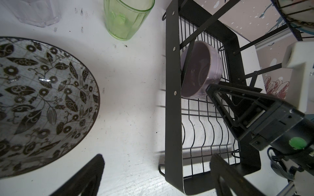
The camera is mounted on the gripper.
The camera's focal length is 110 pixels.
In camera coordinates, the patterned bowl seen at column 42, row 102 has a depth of 5.5 in.
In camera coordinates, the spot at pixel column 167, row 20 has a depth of 11.2 in.
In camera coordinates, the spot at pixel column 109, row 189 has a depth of 7.2 in.
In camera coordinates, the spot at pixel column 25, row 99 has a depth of 5.1 in.
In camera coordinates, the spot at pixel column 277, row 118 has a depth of 5.1 in.
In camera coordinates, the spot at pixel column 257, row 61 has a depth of 25.5 in.
